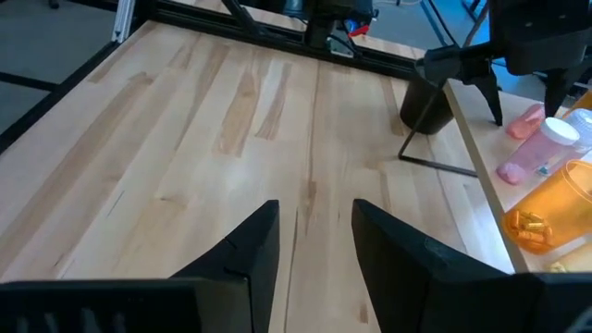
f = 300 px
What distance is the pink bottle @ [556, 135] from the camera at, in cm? 23.3 cm
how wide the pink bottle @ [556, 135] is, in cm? 2.4 cm
